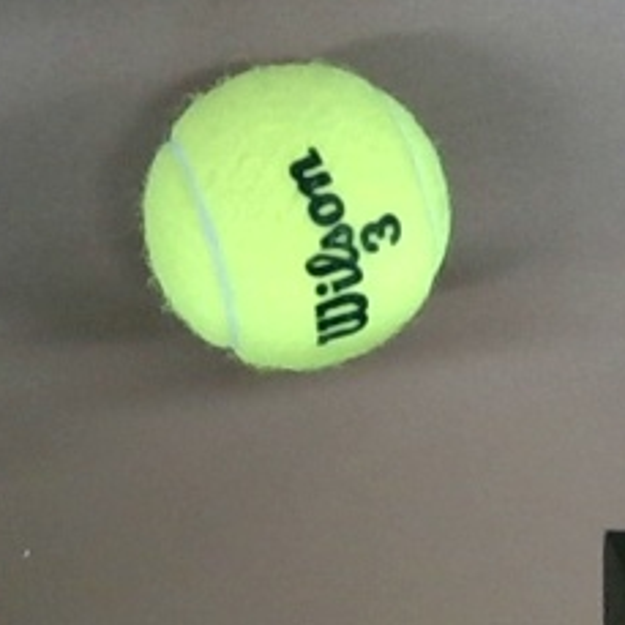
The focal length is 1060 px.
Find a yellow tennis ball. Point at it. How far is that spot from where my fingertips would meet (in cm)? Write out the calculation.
Where the fingertips would meet: pixel (294, 555), depth: about 16.4 cm
Yellow tennis ball: pixel (293, 186), depth: about 20.8 cm
Forward = object depth - fingertip depth = 20.8 - 16.4 = 4.4 cm
Right of the fingertips: about -0.3 cm
Down from the fingertips: about -5.7 cm
Distance = sqrt(forward^2 + right^2 + down^2) = sqrt(4.4^2 + (-0.3)^2 + (-5.7)^2) = 7.2 cm
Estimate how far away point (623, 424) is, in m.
0.287
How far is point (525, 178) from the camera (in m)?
0.267
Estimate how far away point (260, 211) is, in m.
0.208
